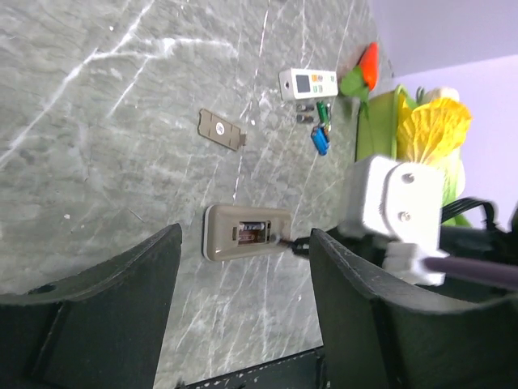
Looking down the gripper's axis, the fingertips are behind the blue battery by 280 mm.
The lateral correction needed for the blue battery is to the right.
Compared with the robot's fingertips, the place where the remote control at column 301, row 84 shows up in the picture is higher.
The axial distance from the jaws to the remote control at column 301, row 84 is 276 mm.
